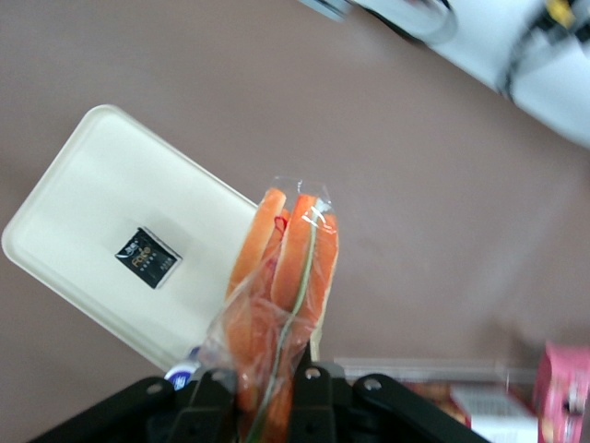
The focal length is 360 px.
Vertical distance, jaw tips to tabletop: 14 inches
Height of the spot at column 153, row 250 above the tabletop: 1 inch
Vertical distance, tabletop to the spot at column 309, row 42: 0 inches
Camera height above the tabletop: 20 inches
